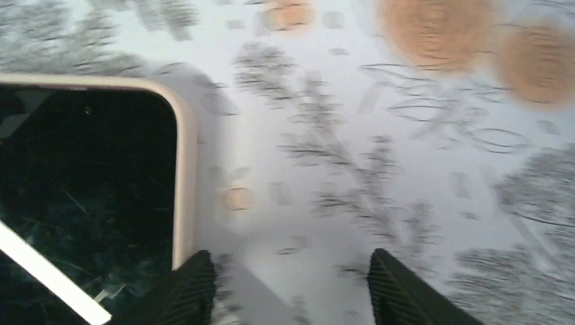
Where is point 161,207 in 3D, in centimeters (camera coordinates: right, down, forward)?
(-4.1, 1.4, 9.3)

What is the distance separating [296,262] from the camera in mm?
98

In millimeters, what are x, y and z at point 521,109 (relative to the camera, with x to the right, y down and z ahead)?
(81, -19, 100)

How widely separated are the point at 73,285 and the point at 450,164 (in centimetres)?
13.1

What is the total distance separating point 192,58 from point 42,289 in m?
0.089

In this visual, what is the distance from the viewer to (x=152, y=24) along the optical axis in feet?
0.315

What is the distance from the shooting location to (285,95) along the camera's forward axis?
0.098 m

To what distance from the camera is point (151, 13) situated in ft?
0.315

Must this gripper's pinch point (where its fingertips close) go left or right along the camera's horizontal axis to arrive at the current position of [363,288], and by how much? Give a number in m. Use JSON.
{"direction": "right", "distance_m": 0.024}

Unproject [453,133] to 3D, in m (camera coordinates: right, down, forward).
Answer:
(0.057, -0.011, 0.100)

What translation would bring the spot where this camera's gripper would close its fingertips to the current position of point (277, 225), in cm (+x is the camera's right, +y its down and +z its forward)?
(-0.6, -1.4, 0.2)

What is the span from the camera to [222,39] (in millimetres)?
97

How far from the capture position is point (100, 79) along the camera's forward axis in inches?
3.53

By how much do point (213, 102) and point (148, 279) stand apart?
2.42 inches

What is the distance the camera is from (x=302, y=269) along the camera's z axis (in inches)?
3.85

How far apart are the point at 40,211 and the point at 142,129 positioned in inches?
1.74

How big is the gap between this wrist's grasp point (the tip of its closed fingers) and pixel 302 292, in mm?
10

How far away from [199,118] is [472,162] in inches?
3.71

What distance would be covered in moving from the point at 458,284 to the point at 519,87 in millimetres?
72

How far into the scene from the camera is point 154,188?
9.3cm

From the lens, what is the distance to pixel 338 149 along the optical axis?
0.322ft
